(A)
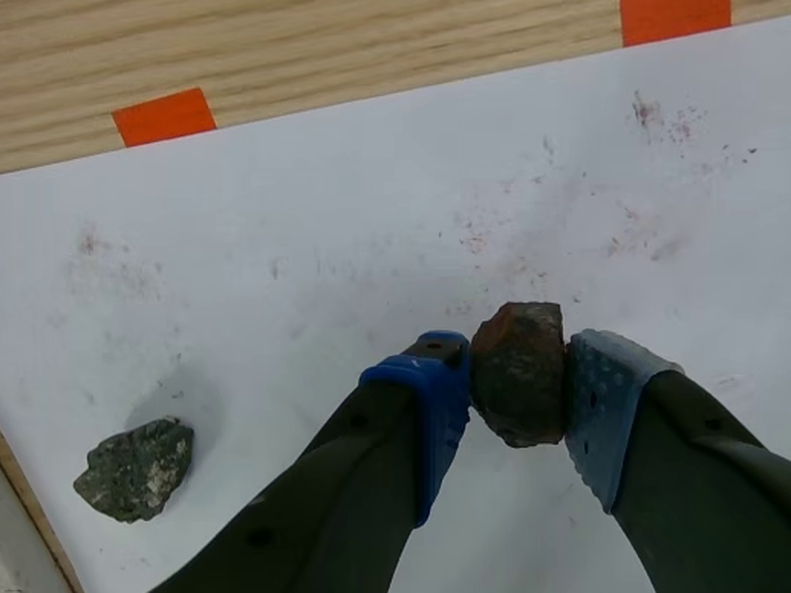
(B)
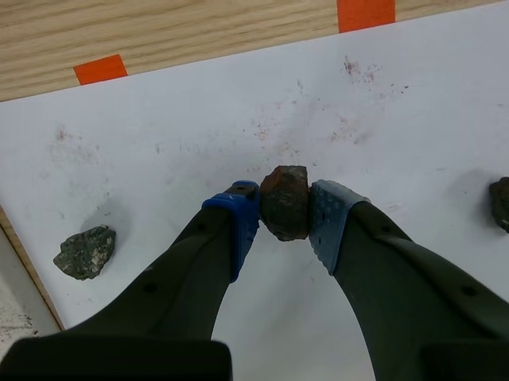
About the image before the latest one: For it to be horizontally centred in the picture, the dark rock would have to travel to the right.
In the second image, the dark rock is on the left.
